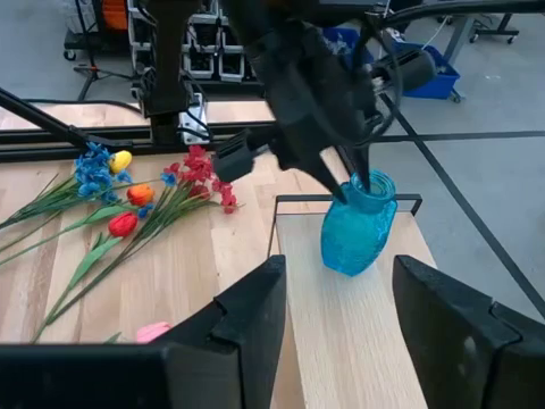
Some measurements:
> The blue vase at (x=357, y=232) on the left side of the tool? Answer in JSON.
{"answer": false}
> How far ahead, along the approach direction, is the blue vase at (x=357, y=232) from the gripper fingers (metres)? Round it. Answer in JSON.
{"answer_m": 0.25}
